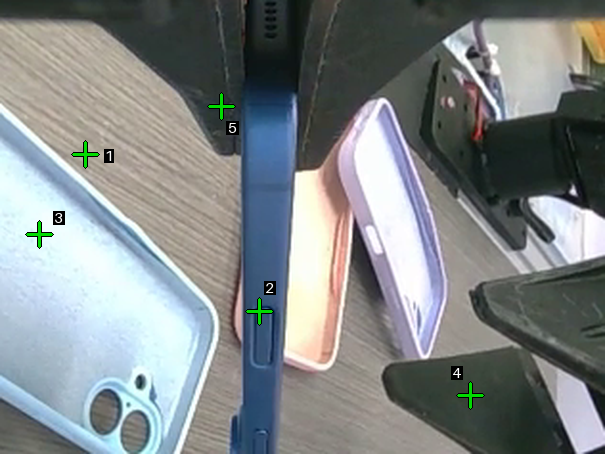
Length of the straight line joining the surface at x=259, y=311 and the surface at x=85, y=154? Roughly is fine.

7 inches

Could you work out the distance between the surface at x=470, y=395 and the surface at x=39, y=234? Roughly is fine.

7 inches

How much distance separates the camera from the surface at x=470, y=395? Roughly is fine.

13 inches

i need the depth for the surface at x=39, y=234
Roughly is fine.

10 inches

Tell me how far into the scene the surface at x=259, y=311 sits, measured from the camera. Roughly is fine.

5 inches

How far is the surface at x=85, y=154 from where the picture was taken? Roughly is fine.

11 inches

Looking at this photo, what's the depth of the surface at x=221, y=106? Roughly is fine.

4 inches

